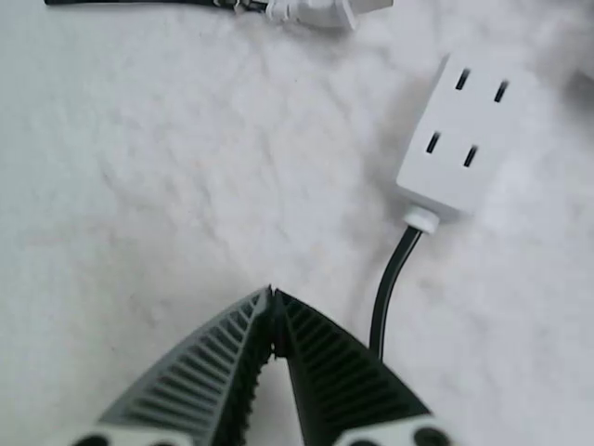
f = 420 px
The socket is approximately 25 mm in width.
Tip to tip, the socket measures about 46 mm.
